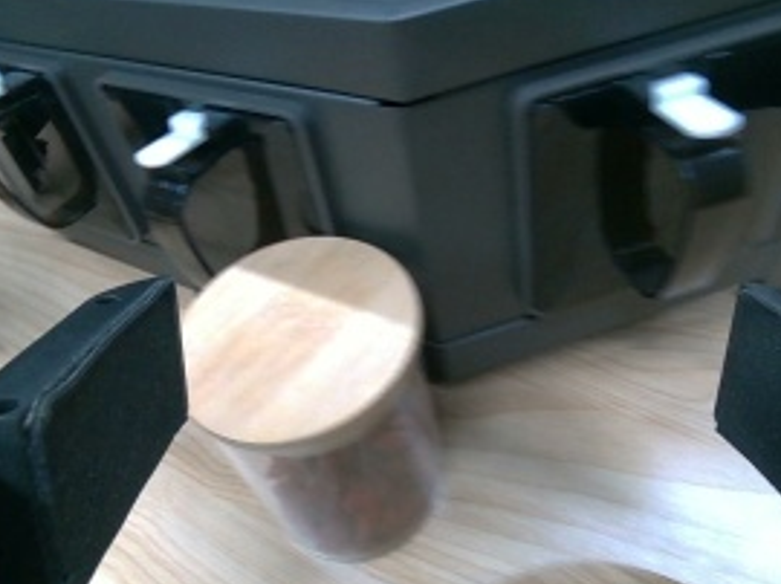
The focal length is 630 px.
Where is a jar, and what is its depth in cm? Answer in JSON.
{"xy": [310, 394], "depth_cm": 15.0}
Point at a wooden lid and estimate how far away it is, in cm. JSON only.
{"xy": [305, 319], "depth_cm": 16.7}
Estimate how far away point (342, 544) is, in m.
0.195
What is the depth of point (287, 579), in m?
0.206
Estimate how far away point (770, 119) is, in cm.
17.5
